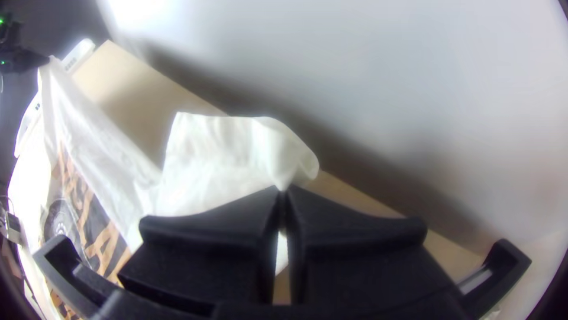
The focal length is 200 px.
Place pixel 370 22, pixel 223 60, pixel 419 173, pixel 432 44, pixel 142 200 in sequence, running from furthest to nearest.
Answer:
pixel 223 60 → pixel 419 173 → pixel 142 200 → pixel 370 22 → pixel 432 44

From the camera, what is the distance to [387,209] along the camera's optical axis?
0.227m

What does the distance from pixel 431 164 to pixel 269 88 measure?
1.022ft

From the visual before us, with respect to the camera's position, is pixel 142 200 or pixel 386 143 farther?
pixel 386 143

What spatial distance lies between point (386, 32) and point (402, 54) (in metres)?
0.030

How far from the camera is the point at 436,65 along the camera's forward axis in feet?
0.534

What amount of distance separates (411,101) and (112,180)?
1.414 ft

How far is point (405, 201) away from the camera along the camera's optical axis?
371 millimetres

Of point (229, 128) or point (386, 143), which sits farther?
point (386, 143)

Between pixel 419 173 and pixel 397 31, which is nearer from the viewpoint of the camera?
pixel 397 31

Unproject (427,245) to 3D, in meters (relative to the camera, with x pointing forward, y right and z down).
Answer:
(0.197, 0.196, 0.150)

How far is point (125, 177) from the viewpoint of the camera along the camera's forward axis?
222 millimetres

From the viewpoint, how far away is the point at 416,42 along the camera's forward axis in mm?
162

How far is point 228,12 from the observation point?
27.3 cm

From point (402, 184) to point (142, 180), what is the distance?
43.8cm

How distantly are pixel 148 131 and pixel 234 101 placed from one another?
23.7 cm

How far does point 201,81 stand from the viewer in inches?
19.52

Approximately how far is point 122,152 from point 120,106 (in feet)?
0.356

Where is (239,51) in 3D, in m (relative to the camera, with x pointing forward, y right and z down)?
(0.333, -0.080, -0.149)

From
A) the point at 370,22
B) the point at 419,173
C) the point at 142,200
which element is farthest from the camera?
the point at 419,173

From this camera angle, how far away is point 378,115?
266 mm

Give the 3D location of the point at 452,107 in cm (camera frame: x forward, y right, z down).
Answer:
(18.0, 20.2, -3.4)

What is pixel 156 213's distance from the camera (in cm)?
19.0
